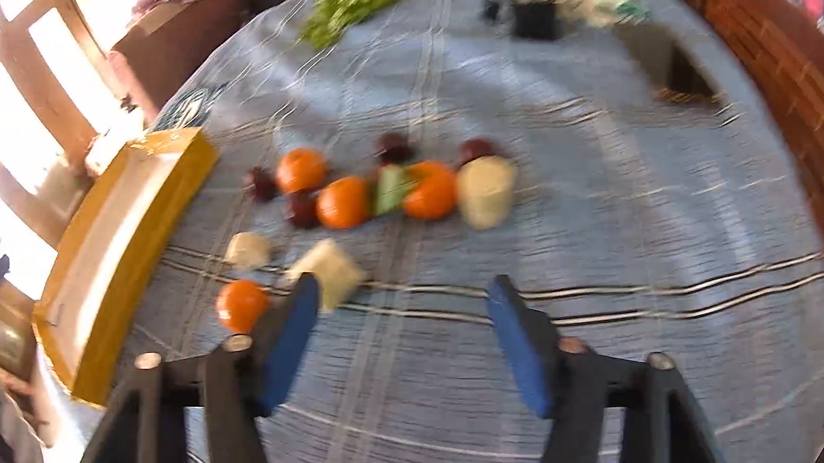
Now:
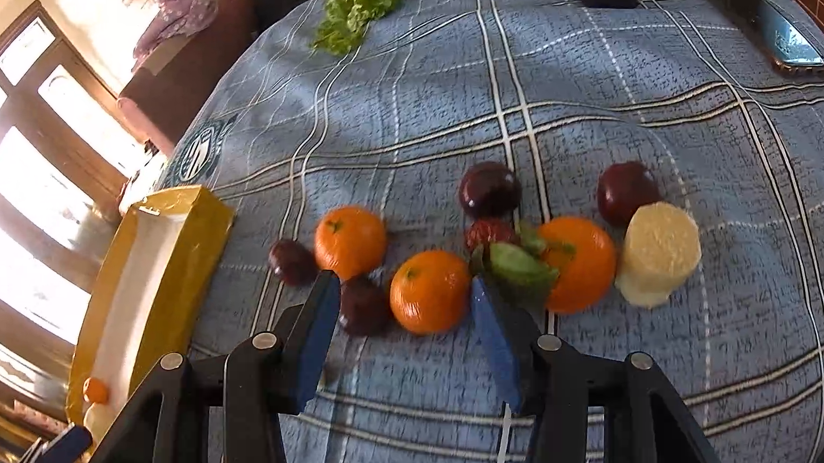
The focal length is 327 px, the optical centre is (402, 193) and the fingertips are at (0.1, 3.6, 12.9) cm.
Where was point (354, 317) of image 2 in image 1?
[294, 215]
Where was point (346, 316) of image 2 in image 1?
[290, 214]
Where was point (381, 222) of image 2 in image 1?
[324, 162]
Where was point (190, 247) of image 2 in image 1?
[180, 177]
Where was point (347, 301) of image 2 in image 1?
[291, 203]
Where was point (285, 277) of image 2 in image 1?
[253, 193]
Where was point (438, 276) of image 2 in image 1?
[349, 192]
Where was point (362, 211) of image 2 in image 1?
[313, 153]
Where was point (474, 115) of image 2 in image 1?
[401, 102]
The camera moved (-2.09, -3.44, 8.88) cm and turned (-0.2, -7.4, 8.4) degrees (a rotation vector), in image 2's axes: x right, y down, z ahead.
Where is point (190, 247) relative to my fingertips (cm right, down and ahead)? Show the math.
In image 1: (180, 177)
Lens distortion: too large to triangulate
Depth by eye ≈ 20.8 cm
Right of the camera ≈ -16.1 cm
Down from the camera ≈ 4.1 cm
Offset = (right, down, depth) − fingertips = (-16.1, 4.1, 20.8) − (0.1, 3.6, 12.9) = (-16.2, 0.5, 7.9) cm
Would closing now pinch that exact spot? no
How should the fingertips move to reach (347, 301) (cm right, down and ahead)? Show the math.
In image 1: (291, 203)
Lens distortion: small
Without the rotation = (291, 203) rotated by (0.2, 7.4, -8.4) degrees = (339, 214)
Disparity in y = 214 − 301 = -87 px
Pixels from centre = 214 − 193 = 21 px
Depth = (focal length × move down − pixels from centre × move ahead) / disparity = (327 × (-3.44) − 21 × 8.88) / (-87) = (-1124.88 − 186.48) / (-87) = -1311.36 / (-87) = 15.1 cm
Right of the camera ≈ -2.7 cm
Down from the camera ≈ 5.2 cm
Offset = (right, down, depth) − fingertips = (-2.7, 5.2, 15.1) − (0.1, 3.6, 12.9) = (-2.8, 1.6, 2.2) cm
Would closing now pinch that exact spot? no
